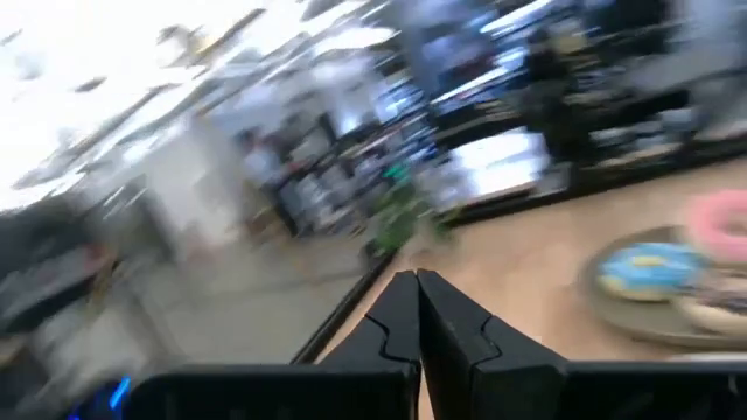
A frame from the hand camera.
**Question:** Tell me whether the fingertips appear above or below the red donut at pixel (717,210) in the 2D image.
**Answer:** The fingertips appear below the red donut at pixel (717,210) in the 2D image.

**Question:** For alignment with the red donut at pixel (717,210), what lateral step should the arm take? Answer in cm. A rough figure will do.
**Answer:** From here, 32 cm to the right.

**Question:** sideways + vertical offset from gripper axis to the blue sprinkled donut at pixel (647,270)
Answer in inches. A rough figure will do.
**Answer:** It's 10 in to the right and 5 in down in the gripper's frame.

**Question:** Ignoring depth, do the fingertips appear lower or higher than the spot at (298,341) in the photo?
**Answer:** The fingertips are higher in the photo.

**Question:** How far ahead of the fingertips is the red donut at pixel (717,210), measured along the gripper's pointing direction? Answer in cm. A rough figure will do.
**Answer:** Around 24 cm forward.

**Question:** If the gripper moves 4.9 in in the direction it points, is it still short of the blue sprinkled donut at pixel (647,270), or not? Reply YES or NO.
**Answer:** YES.

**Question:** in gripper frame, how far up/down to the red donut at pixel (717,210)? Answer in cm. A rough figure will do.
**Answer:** For the arm to point straight at the red donut at pixel (717,210), its up/down shift in the end effector's frame is 6 cm down.

